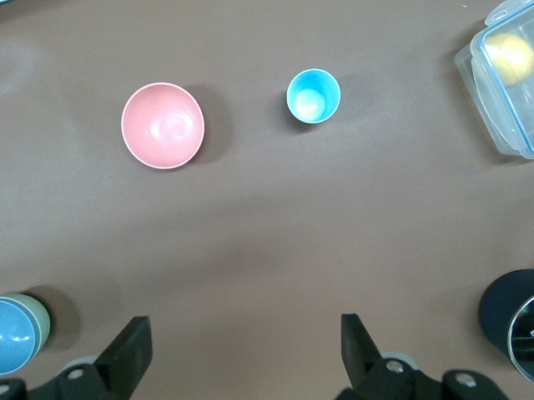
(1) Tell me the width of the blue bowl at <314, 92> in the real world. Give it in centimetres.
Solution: Width-wise, the blue bowl at <314, 92> comes in at 8.1 cm.
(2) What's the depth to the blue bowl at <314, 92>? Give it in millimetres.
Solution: The depth of the blue bowl at <314, 92> is 530 mm.
